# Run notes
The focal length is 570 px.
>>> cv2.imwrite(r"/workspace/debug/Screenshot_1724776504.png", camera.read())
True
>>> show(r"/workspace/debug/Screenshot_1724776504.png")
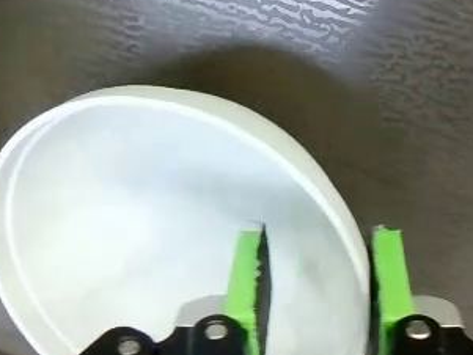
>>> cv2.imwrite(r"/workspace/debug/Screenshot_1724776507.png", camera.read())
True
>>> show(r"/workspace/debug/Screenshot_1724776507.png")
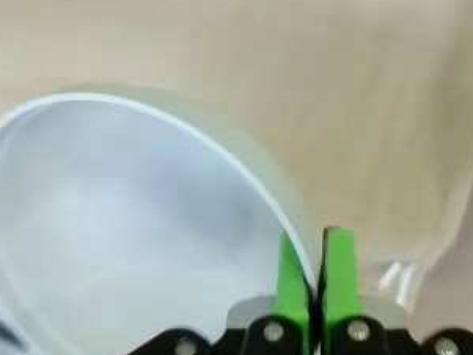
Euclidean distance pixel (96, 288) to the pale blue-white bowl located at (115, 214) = 1 inch
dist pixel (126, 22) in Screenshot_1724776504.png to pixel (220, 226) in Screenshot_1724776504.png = 3 inches
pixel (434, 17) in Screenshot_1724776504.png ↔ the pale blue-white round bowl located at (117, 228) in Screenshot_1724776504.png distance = 5 inches
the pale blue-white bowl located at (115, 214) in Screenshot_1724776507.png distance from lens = 7 inches
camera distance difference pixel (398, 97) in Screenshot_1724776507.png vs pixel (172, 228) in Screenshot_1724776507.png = 5 inches
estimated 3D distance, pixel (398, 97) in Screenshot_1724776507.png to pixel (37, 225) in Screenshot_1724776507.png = 8 inches
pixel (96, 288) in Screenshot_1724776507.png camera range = 7 inches
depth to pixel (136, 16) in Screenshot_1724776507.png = 13 inches
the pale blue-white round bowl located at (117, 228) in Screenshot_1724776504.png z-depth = 7 inches
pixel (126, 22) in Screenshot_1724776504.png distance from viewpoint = 7 inches
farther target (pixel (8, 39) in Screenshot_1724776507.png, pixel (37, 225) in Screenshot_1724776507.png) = pixel (8, 39) in Screenshot_1724776507.png
